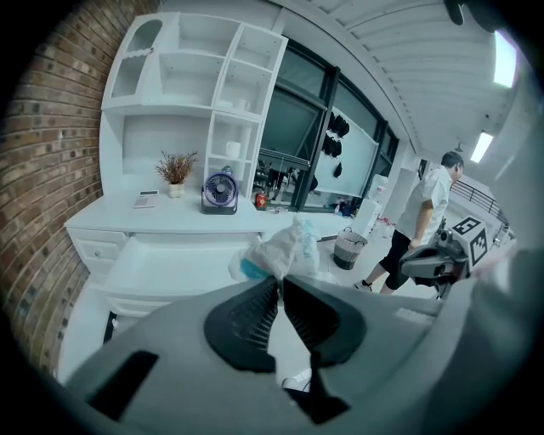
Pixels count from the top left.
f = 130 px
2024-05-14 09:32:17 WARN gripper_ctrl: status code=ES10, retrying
- Camera-to-surface at column 275, row 217 range?
- 1632 mm
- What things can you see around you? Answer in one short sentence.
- I can see a desk with shelves, a small fan, a potted plant, a plastic bag, a basket, a brick wall and a person.
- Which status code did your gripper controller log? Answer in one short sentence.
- The gripper controller logged status code ES10.
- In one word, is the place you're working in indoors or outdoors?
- Indoors
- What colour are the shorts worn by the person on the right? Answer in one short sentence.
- The person's shorts are black.
